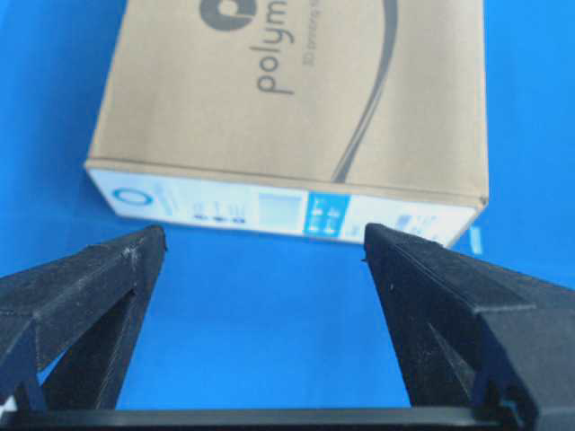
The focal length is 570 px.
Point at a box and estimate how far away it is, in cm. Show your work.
Pixel: (296, 118)
Endpoints: (97, 123), (486, 123)
Size in pixels = 486 - 97 = 389 px
Physical size ≈ 19.9 cm
Distance from the camera = focal length × physical size / size in pixels = 570 × 19.9 / 389 = 29.2 cm
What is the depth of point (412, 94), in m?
0.29
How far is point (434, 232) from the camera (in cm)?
31.0
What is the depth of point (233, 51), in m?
0.30
